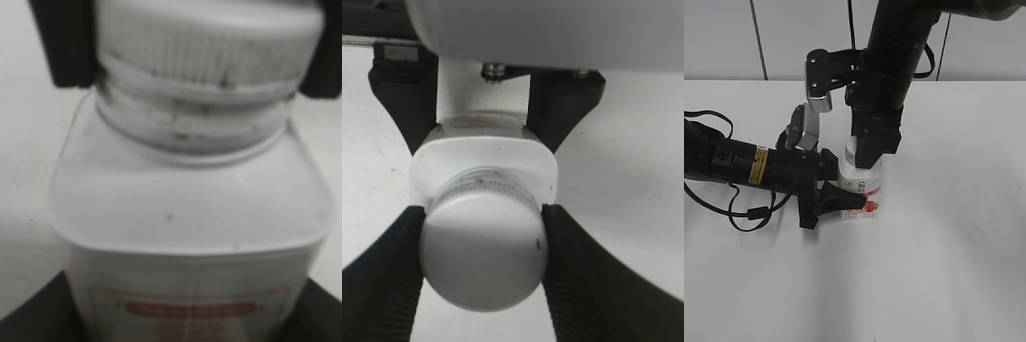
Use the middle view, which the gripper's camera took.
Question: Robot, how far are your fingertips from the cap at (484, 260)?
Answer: 1.9 cm

